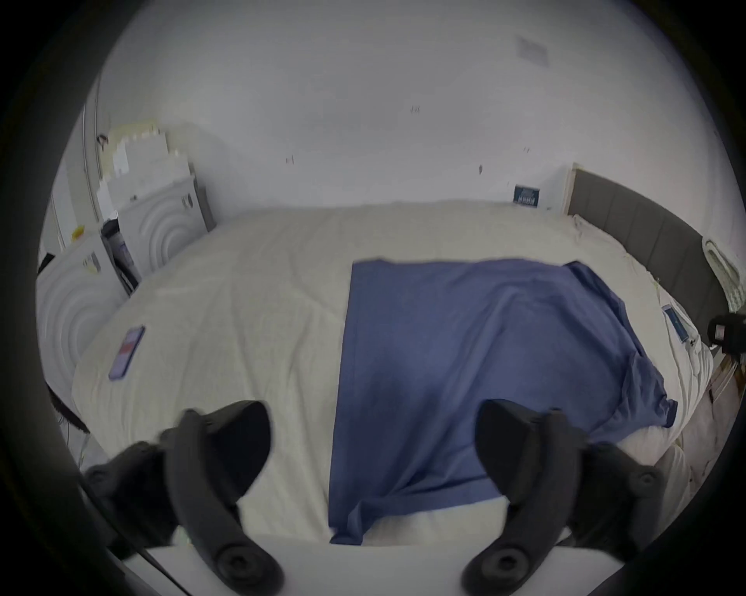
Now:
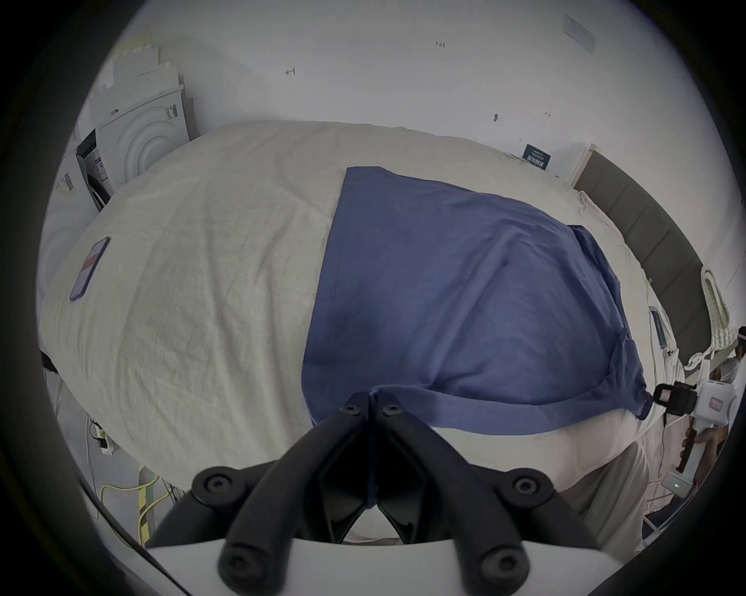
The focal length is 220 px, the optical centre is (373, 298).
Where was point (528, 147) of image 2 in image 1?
[517, 188]
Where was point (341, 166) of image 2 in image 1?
[347, 260]
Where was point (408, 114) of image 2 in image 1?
[401, 187]
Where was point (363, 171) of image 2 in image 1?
[367, 267]
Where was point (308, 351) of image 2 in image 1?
[336, 438]
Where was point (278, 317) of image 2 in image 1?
[310, 413]
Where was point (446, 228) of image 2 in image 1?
[445, 310]
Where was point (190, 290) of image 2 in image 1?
[232, 389]
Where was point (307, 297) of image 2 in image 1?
[332, 395]
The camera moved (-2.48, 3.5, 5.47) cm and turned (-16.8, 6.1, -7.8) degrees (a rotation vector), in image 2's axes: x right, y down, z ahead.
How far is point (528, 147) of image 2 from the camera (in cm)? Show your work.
Same point in image 1: (517, 188)
Lens distortion: too large to triangulate
Depth ≈ 78.1 cm
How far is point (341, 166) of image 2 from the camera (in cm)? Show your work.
Same point in image 1: (347, 260)
Lens distortion: too large to triangulate
Depth ≈ 41.1 cm
